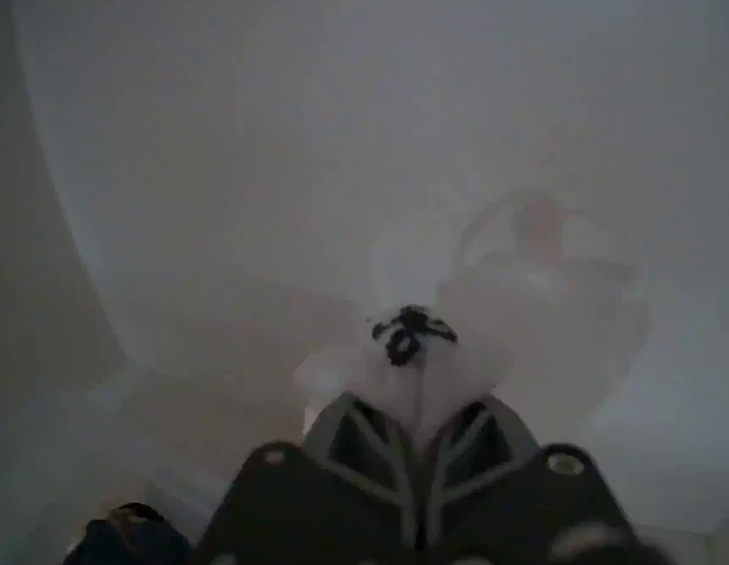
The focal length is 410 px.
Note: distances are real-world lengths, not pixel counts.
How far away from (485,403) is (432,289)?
10.92 inches

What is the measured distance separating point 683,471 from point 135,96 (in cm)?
69.7

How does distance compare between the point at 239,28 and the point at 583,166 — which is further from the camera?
the point at 239,28

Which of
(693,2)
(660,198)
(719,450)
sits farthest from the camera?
(719,450)

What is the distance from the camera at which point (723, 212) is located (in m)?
0.23

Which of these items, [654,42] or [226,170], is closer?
[654,42]

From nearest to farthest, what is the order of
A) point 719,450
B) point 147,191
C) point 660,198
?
point 660,198
point 719,450
point 147,191

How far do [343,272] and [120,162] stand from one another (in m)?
0.29

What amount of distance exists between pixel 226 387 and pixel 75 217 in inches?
12.85

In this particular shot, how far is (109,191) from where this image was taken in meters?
0.51

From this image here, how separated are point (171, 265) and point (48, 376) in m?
0.30

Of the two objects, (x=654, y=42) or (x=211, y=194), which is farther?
(x=211, y=194)

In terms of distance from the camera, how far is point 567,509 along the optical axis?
0.06m

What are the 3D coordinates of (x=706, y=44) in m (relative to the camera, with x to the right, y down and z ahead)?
(0.196, -0.139, 0.183)

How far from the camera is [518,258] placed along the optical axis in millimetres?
319

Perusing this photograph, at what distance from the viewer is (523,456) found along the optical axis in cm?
7.9

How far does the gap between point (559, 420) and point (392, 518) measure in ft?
1.31

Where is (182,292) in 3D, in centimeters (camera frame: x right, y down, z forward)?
(-23.7, 1.3, 54.9)

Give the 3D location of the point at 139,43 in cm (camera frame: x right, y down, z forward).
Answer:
(-21.8, -22.3, 36.6)

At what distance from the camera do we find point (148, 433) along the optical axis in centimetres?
62.3

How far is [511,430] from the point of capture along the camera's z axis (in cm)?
8.9

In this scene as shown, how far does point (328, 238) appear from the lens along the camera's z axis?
39.6cm

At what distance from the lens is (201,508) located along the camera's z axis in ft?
1.71
